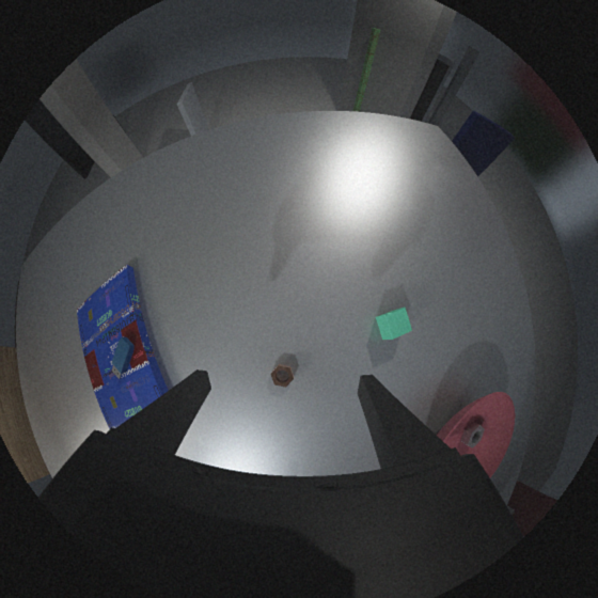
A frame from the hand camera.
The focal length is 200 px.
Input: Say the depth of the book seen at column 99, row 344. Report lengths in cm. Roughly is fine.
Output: 14
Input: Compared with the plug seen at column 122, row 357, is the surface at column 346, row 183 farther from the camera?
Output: Yes
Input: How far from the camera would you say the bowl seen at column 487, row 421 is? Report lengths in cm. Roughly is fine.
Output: 13
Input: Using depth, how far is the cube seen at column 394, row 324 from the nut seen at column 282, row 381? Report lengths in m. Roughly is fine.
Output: 0.10
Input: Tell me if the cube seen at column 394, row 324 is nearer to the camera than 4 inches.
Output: No
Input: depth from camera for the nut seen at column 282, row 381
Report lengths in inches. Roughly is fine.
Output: 6
